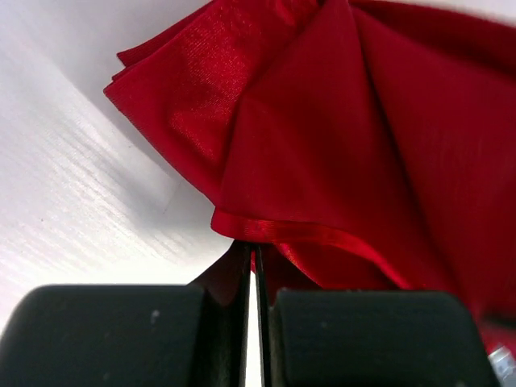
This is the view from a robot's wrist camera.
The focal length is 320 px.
* **claw tip to the red napkin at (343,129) distance (centimetres):** 6.2
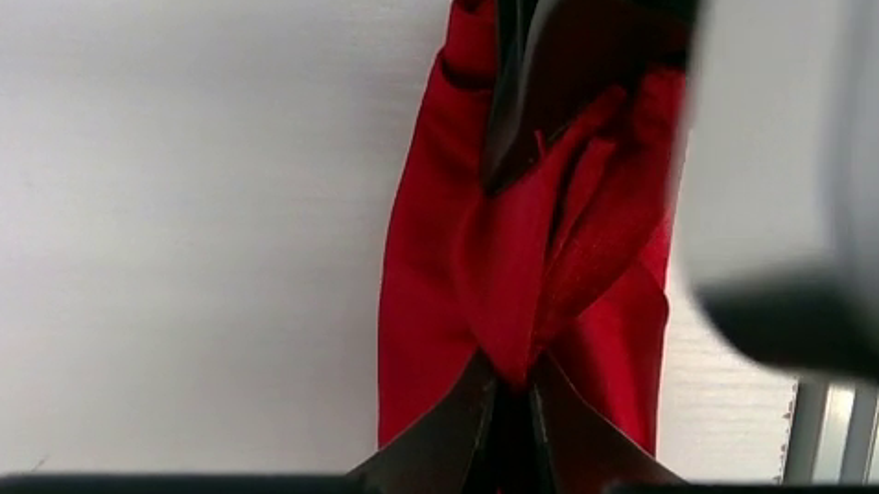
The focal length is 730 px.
* **claw tip to the cloth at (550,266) distance (centimetres):** 2.8
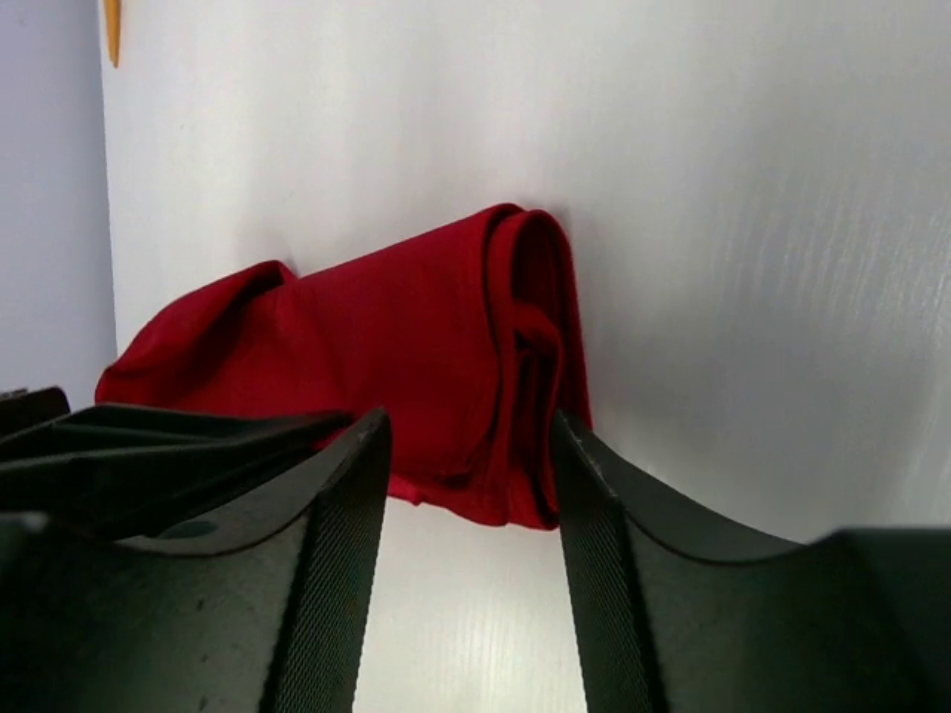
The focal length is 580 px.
* **claw tip to the cloth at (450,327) distance (centimetres):** 3.2
